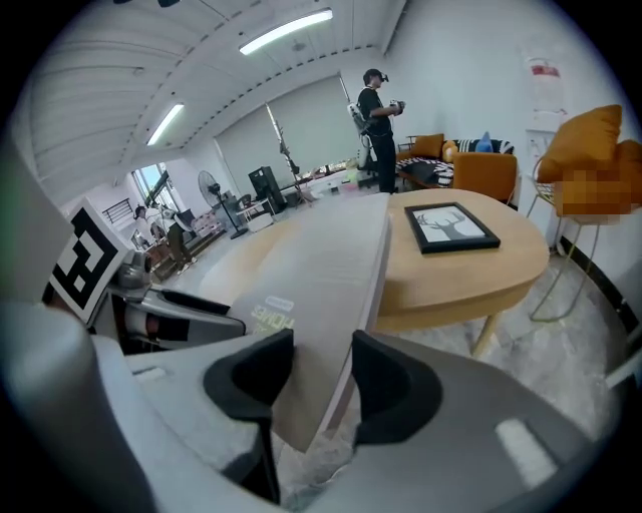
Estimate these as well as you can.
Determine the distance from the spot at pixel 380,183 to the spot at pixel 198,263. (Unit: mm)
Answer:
3742 mm
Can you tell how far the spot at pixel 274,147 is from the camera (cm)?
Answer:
331.7 cm
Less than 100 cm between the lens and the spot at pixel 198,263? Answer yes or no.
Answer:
no
